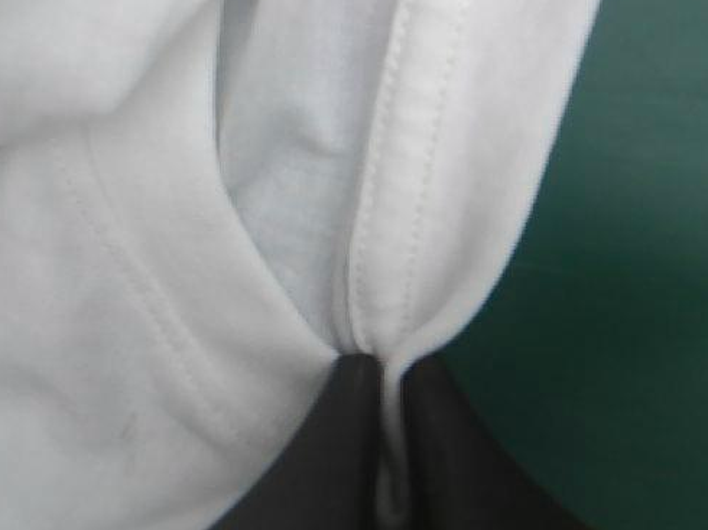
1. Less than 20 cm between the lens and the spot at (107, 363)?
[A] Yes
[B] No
[A] Yes
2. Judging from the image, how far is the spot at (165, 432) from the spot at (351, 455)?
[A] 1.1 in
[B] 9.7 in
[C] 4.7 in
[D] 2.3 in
[D] 2.3 in
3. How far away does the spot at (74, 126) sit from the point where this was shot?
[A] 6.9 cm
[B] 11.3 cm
[B] 11.3 cm
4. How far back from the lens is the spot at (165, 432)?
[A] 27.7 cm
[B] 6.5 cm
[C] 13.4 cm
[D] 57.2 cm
[C] 13.4 cm
